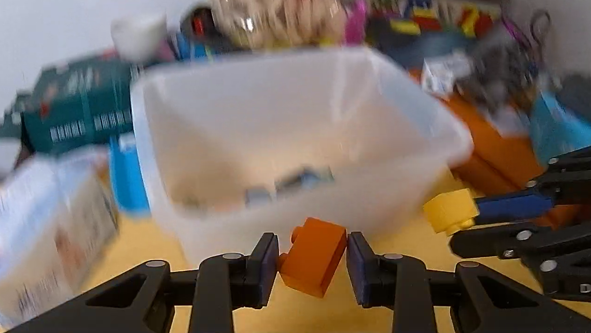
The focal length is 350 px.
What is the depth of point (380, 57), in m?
0.374
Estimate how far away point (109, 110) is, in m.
0.428
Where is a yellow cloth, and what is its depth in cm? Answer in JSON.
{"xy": [292, 314], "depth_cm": 27.8}
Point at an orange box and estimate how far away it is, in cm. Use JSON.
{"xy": [308, 267], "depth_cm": 13.5}
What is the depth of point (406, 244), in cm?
35.2
